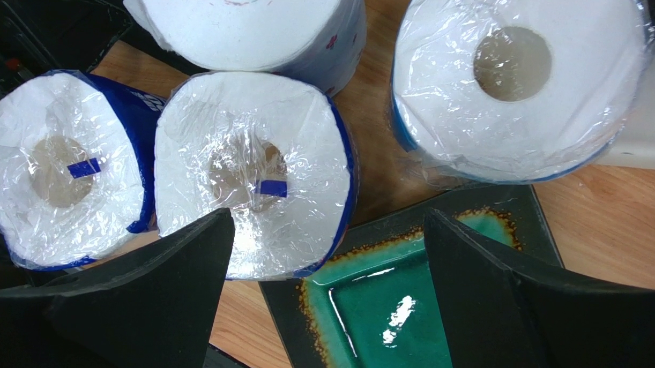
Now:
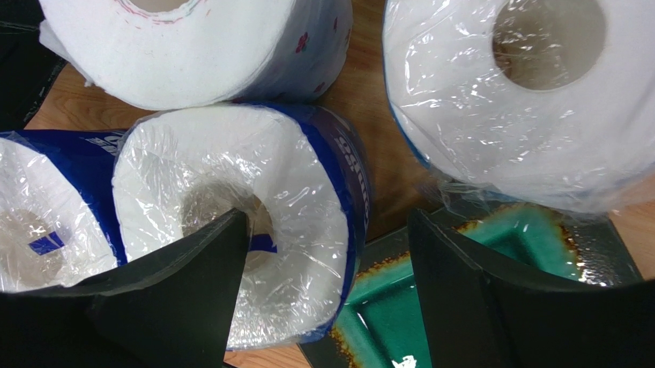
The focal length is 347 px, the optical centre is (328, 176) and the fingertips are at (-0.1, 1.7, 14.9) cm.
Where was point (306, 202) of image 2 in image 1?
[318, 157]
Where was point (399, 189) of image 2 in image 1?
[382, 188]
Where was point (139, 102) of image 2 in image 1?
[198, 60]
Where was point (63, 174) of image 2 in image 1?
[114, 111]
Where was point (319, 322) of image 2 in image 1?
[312, 260]
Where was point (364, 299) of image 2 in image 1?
[337, 283]
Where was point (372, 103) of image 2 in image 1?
[371, 112]
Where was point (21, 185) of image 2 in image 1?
[74, 115]
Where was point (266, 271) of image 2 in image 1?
[274, 212]
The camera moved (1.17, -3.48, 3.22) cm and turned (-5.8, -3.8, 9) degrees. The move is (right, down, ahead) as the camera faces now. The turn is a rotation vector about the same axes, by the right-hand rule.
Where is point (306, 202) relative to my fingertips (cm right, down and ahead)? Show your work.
Same point in image 1: (318, 157)
Lens distortion: small
With the camera's turn undone = (318, 157) rotated by (5.8, 3.8, -9) degrees = (335, 122)
Parallax in y = 122 - 202 = -80 px
Pixels from centre = 122 - 176 = -54 px
Depth = (focal length × move down - pixels from centre × move ahead) / parallax = (347 × (-3.48) - (-54) × 3.22) / (-80) = (-1207.56 - (-173.88)) / (-80) = -1033.68 / (-80) = 12.9 cm
Right of the camera = (x - centre x) × depth / focal length = (306 - 328) × 12.9 / 347 = -0.8 cm
Down from the camera = (y - centre y) × depth / focal length = (202 - 176) × 12.9 / 347 = 1.0 cm
From the fingertips = (right, down, depth) - fingertips = (-0.8, 1.0, 12.9) - (-0.1, 1.7, 14.9) = (-0.7, -0.7, -2.0) cm
Is that point where the fingertips would close? no
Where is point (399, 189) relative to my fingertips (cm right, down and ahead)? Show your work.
Same point in image 1: (382, 188)
Lens distortion: small
With the camera's turn undone = (382, 188) rotated by (5.8, 3.8, -9) degrees = (404, 142)
Parallax in y = 142 - 189 = -47 px
Pixels from centre = 142 - 176 = -34 px
Depth = (focal length × move down - pixels from centre × move ahead) / parallax = (347 × (-3.48) - (-34) × 3.22) / (-47) = (-1207.56 - (-109.48)) / (-47) = -1098.08 / (-47) = 23.4 cm
Right of the camera = (x - centre x) × depth / focal length = (399 - 328) × 23.4 / 347 = 4.8 cm
Down from the camera = (y - centre y) × depth / focal length = (189 - 176) × 23.4 / 347 = 0.9 cm
From the fingertips = (right, down, depth) - fingertips = (4.8, 0.9, 23.4) - (-0.1, 1.7, 14.9) = (4.9, -0.8, 8.5) cm
Is that point where the fingertips would close? no
